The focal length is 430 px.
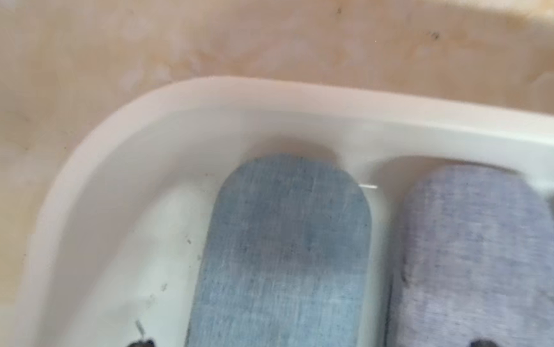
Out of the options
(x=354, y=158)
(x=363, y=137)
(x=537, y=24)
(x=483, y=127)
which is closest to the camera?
(x=483, y=127)

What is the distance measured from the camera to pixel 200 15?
196mm

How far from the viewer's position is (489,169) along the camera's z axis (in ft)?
0.520

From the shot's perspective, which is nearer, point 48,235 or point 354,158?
point 48,235

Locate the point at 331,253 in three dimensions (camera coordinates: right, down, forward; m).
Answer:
(0.020, 0.026, 0.156)

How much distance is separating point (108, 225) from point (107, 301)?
2.9cm

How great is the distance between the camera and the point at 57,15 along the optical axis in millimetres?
199

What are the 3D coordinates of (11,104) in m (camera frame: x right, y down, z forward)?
(-0.118, -0.030, 0.199)

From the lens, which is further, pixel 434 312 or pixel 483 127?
pixel 434 312

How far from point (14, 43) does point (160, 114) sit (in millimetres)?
122

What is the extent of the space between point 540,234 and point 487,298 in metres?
0.031

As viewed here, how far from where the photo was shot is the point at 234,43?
0.641ft

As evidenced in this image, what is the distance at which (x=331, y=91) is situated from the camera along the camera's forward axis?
122 millimetres

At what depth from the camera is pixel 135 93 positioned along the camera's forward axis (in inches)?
7.76

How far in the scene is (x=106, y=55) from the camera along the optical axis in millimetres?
198

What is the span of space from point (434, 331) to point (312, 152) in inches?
2.82

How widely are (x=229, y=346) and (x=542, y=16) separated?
19.2 cm

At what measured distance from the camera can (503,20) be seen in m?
0.191

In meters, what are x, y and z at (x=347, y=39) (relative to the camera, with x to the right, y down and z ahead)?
(0.033, -0.059, 0.194)

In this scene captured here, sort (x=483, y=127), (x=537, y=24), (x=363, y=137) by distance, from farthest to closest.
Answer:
(x=537, y=24) → (x=363, y=137) → (x=483, y=127)

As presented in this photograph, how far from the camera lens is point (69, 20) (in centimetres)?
19.8

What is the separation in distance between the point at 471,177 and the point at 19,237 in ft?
0.622

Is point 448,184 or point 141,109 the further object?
point 448,184
